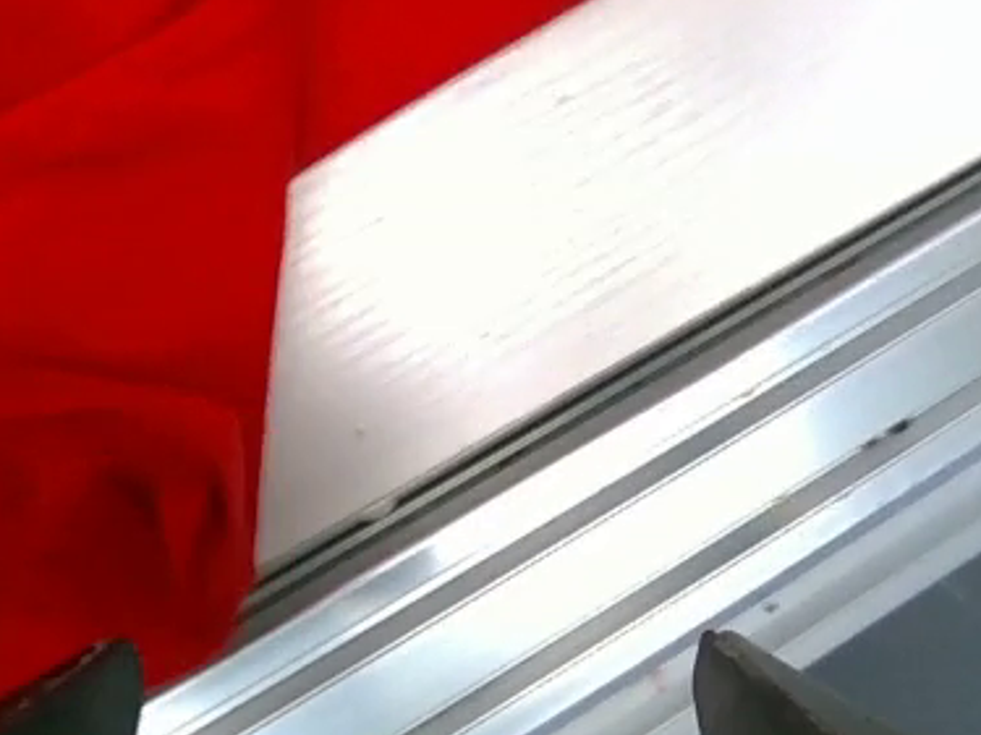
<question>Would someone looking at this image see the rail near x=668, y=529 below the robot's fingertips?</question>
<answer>No.</answer>
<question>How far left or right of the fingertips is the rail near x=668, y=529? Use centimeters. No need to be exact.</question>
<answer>5 centimeters to the right.</answer>
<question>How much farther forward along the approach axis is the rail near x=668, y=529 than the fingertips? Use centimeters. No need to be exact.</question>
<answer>7 centimeters.</answer>
